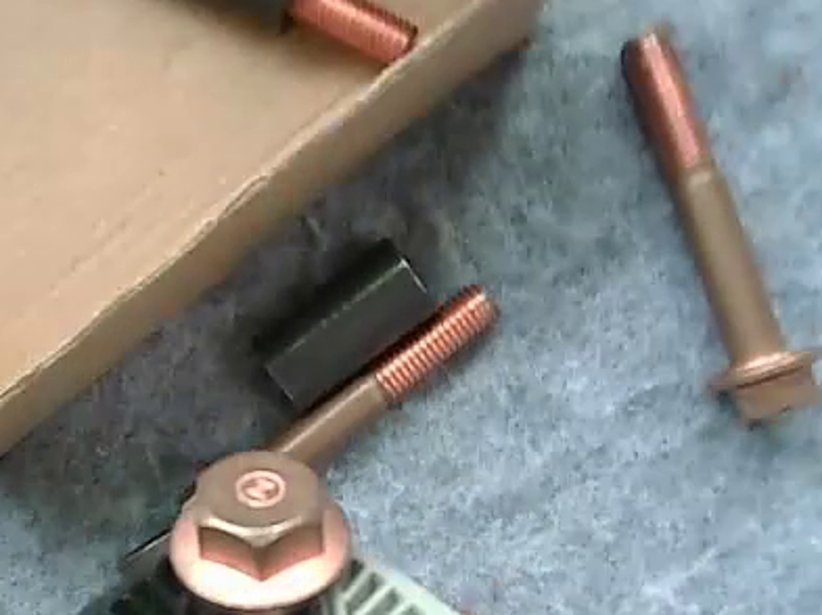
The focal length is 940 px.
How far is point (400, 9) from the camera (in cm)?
18.8
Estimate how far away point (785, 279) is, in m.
0.186
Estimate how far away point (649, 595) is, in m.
0.195
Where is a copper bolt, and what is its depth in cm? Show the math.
Pixel: (768, 381)
Opposite edges: (625, 79), (785, 409)
Apparent size = sqrt((785 - 625)**2 + (409 - 79)**2) = 367 px
Actual size ~ 7.0 cm
Depth = focal length * actual size / apparent size = 940 * 7.0 / 367 = 17.9 cm
